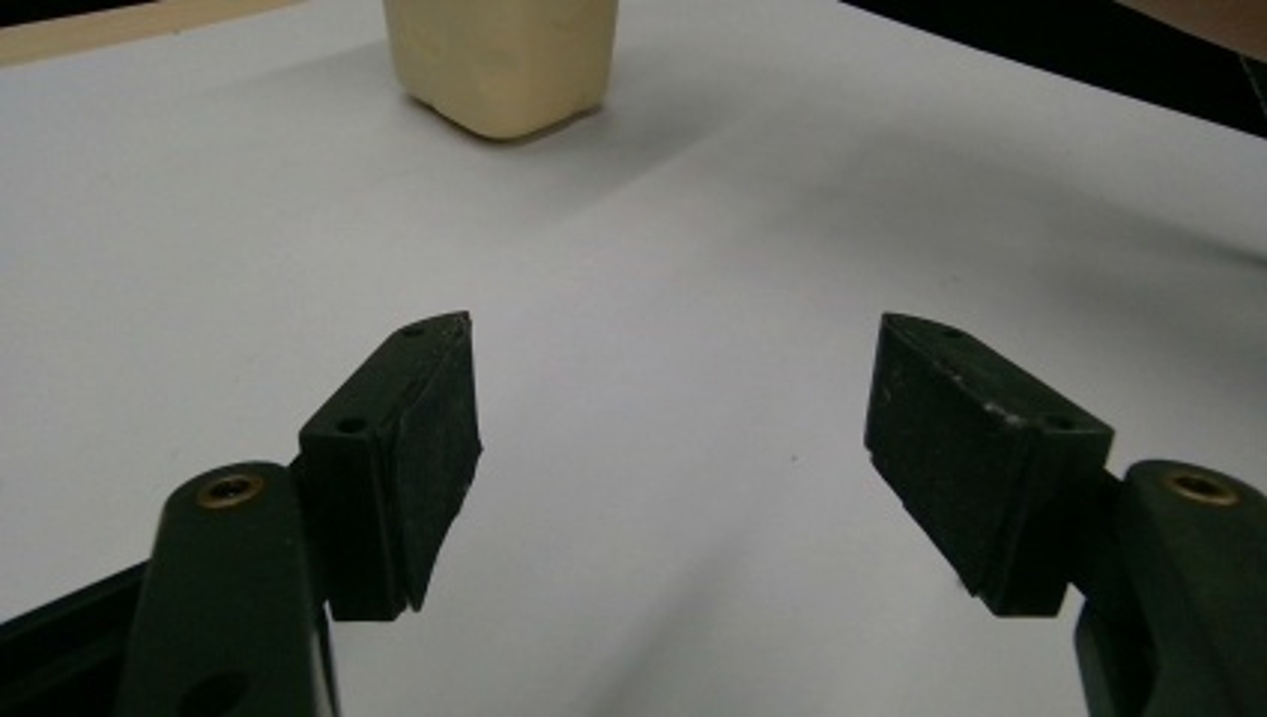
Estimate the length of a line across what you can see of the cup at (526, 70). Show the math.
Physical span ≈ 9.6 cm
Edges: (395, 70), (608, 70)
Span in pixels = 608 − 395 = 213 px
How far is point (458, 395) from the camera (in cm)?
9.4
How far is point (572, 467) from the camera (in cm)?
17.8
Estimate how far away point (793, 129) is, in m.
0.336
